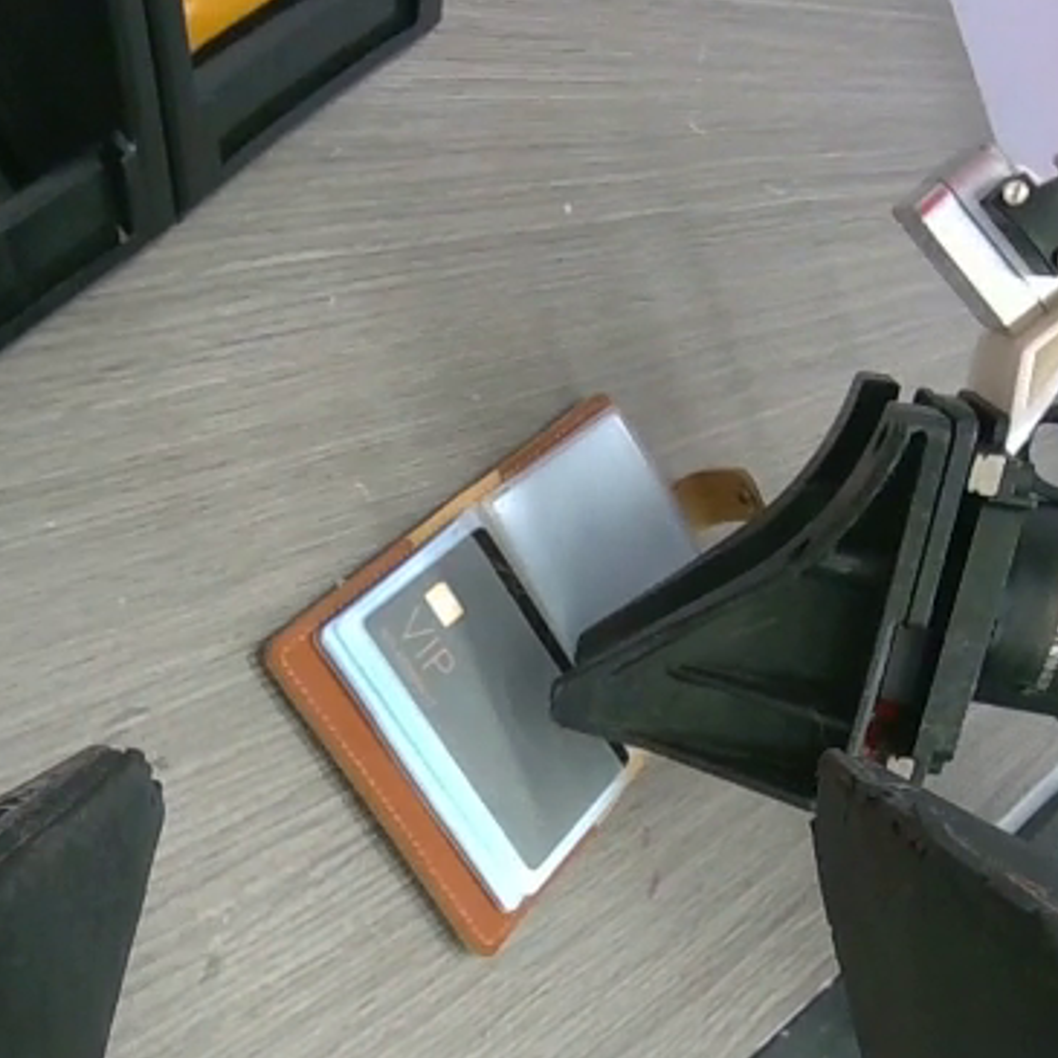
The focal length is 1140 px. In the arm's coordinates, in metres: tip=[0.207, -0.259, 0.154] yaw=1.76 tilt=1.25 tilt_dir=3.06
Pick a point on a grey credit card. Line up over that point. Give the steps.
Grey credit card: pixel (476, 656)
Spot straight below the gripper: (98, 866)
Gap right in the picture: about 0.096 m
Gap up in the picture: about 0.062 m
Picture right, in the arm's axes = (cos(yaw), sin(yaw)) = (cos(1.76), sin(1.76)) = (-0.188, 0.982)
Picture up, in the arm's axes = (-sin(yaw), cos(yaw)) = (-0.982, -0.188)
Move = gap right * picture right + gap up * picture up = 0.096 * (-0.188, 0.982) + 0.062 * (-0.982, -0.188) = (-0.079, 0.083) m
Goal = tip + move = (0.207, -0.259) + (-0.079, 0.083) = (0.128, -0.176) m
Length of the move = sqrt((-0.079)^2 + 0.083^2) = 0.115 m
Already lined up (within 0.02 m)? 0.115 >= 0.02, so no
